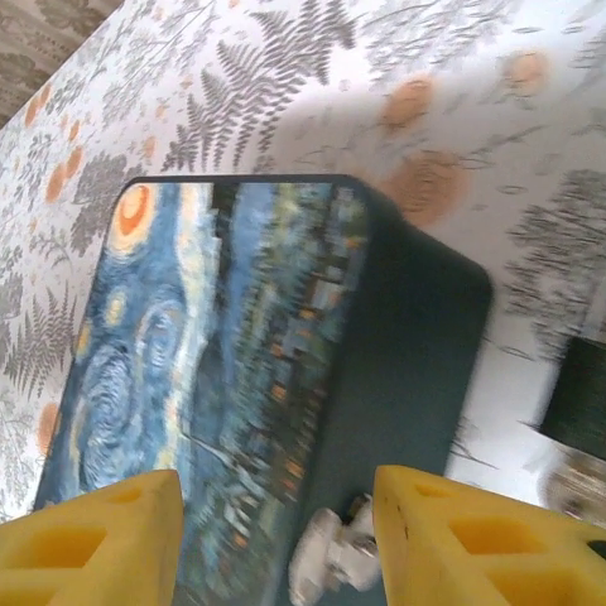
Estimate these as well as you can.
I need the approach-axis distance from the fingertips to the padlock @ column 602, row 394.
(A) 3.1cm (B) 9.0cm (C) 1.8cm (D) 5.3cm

(A) 3.1cm

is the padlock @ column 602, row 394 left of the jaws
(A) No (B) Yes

(A) No

